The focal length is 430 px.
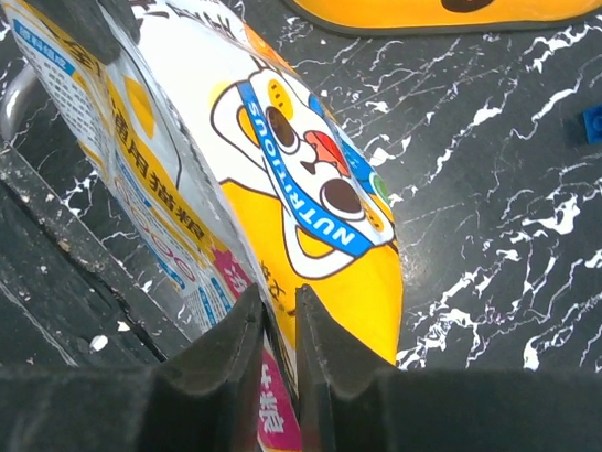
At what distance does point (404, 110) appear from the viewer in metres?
0.42

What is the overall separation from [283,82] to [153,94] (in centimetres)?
10.8

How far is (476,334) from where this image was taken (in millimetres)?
422

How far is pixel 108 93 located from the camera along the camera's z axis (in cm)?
17.0

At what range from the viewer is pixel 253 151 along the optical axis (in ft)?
0.61

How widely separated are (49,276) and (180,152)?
1.126ft

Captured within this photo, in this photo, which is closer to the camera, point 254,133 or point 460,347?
point 254,133

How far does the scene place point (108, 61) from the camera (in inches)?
5.56

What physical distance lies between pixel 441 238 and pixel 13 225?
0.42 meters

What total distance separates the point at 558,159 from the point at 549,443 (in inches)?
18.27

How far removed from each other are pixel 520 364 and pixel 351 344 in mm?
405

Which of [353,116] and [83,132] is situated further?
[353,116]

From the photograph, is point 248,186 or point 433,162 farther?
point 433,162

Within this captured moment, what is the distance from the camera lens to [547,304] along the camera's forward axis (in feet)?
1.39

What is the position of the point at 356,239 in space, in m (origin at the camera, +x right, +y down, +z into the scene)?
(0.026, 0.006, 0.202)

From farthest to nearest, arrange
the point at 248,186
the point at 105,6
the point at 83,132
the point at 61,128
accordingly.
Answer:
the point at 61,128 > the point at 83,132 > the point at 248,186 > the point at 105,6

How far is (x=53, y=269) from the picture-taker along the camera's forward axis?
414 mm

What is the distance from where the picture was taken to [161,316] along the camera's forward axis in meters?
0.42

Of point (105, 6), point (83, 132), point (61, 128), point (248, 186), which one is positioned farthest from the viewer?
point (61, 128)

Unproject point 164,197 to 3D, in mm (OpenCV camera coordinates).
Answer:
(-58, -12, 183)

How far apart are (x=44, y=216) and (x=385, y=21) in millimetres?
378

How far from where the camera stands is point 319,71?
41.7 cm

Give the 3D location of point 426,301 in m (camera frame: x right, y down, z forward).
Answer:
(0.121, 0.073, 0.421)
